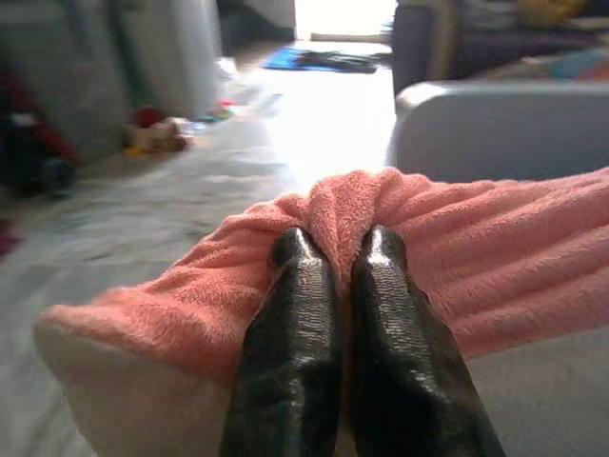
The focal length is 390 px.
[request] Estimate depth: the spot at (278, 177).
A. 1279 mm
B. 809 mm
C. 511 mm
[reply] A
[request] Between the spot at (542, 340) and the spot at (490, 287), how far is it in millimeters?
[reply] 16 mm
[request] What's the camera depth reading for the spot at (586, 287)?
A. 92 mm
B. 58 mm
[reply] A
[request] Camera distance of the spot at (499, 277)?
A. 97 mm
B. 296 mm
C. 169 mm
D. 55 mm
[reply] A
[request] what depth is the spot at (186, 292) at
A. 19 mm
B. 92 mm
C. 32 mm
D. 54 mm
[reply] B
[request] How far does the spot at (168, 438) lie from the point of view of this shot?
A. 168 mm
B. 246 mm
C. 78 mm
D. 115 mm
[reply] C
[request] quick q: the spot at (490, 287) under 200 mm from the cam?
A. Yes
B. No
[reply] A
